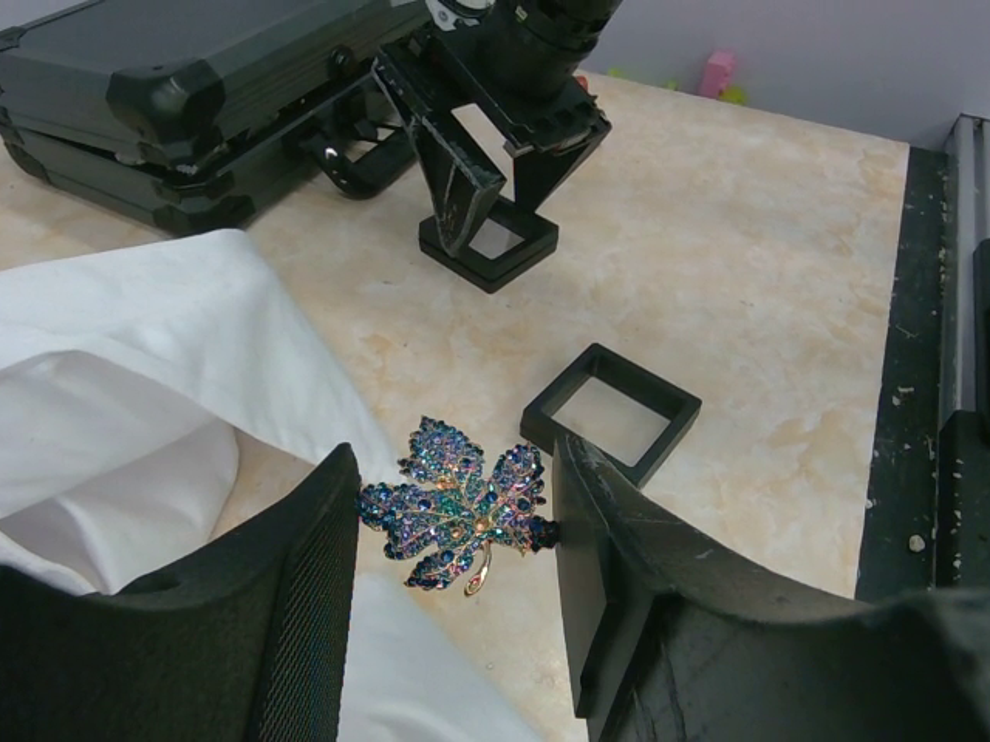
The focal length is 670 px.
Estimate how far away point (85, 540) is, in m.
0.249
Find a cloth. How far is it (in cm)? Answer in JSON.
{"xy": [30, 394], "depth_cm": 20.7}
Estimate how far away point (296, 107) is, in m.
0.496
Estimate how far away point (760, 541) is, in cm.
31.9
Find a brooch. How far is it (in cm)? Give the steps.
Pixel: (463, 517)
Edges: (385, 544), (537, 451)
Size in pixels = √((537 − 385)² + (544 − 451)²) = 178 px
Physical size ≈ 3.7 cm
Depth = focal length × physical size / size in pixels = 670 × 3.7 / 178 = 13.9 cm
